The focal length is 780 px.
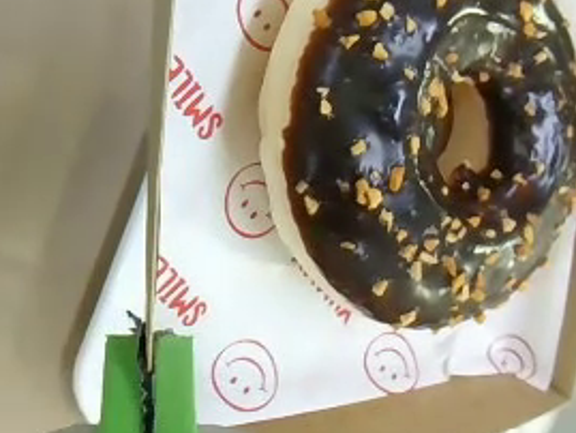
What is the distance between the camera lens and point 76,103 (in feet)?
1.323

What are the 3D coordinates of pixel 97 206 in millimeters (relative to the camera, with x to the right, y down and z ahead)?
(-105, -5, 421)

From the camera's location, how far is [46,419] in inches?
16.80

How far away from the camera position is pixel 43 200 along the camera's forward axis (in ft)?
1.321

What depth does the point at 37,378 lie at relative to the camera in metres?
0.419

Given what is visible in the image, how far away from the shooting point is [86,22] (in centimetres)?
39.8

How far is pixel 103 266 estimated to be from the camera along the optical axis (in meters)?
0.430

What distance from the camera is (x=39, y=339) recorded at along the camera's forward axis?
415 millimetres

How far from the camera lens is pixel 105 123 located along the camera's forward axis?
41.5cm

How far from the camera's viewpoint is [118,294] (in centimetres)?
41.3
